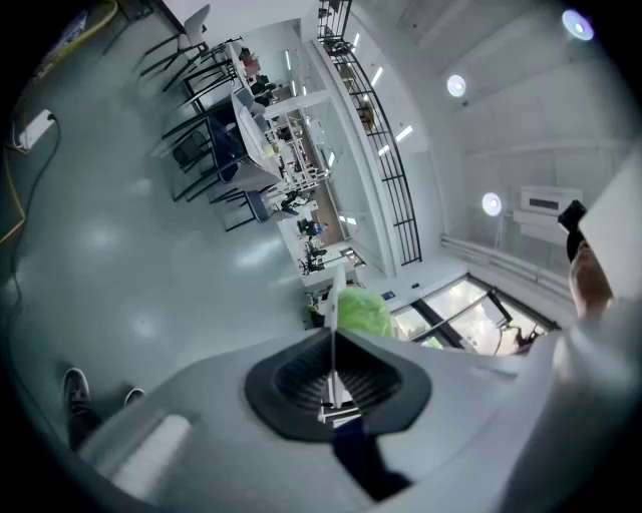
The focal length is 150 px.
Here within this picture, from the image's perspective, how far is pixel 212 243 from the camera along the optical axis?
4.221 feet

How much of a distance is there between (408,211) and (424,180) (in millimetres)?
1173

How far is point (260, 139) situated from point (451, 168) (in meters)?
5.22

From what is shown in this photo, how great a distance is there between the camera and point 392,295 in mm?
3689

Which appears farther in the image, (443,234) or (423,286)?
(443,234)

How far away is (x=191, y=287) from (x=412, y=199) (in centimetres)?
511.1

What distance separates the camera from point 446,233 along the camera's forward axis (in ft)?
14.31

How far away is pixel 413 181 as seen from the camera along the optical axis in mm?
3879

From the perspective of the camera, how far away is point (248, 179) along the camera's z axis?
104.5cm

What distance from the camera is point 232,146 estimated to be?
48.28 inches

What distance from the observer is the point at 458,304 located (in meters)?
2.93

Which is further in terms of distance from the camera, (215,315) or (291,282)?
(291,282)

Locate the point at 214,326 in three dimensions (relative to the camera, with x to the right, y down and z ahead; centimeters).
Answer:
(-91.2, 57.9, 98.9)

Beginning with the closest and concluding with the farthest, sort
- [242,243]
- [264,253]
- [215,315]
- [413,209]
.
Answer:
[215,315] < [242,243] < [264,253] < [413,209]

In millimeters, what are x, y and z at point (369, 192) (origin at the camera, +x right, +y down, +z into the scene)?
(1096, -1597, 3645)

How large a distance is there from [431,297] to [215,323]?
444.9cm

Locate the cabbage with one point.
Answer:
(361, 312)

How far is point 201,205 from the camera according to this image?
4.016 ft
